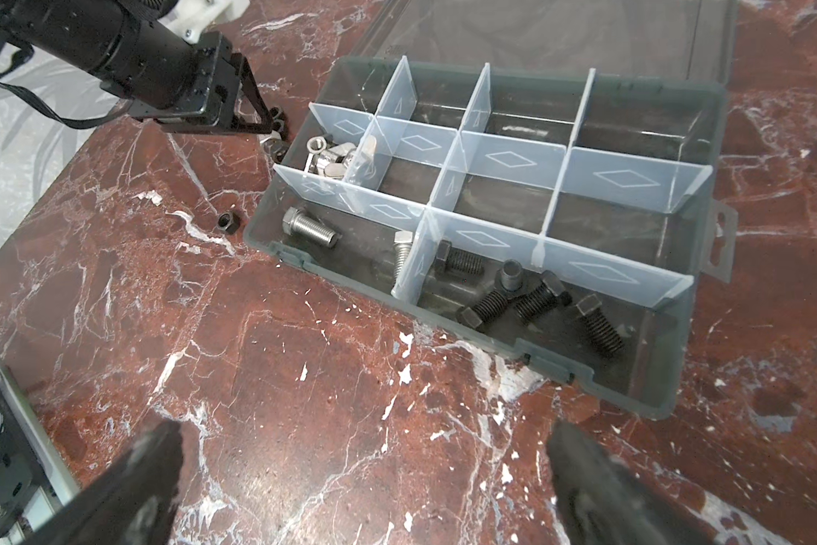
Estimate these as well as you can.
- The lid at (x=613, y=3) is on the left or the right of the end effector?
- Right for the lid at (x=613, y=3).
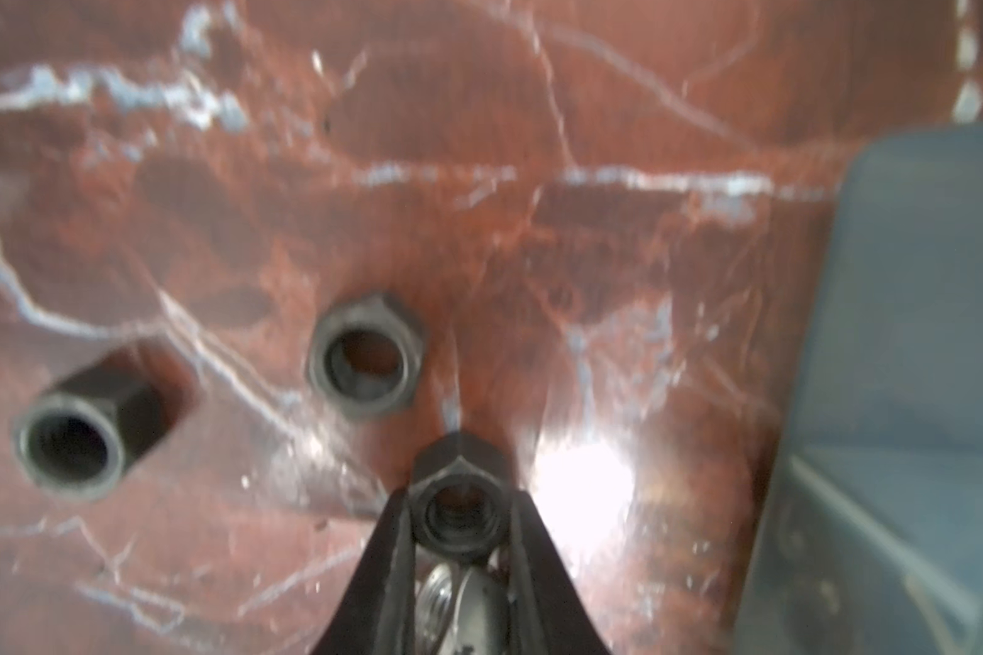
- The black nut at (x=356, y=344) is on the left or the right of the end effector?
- Left for the black nut at (x=356, y=344).
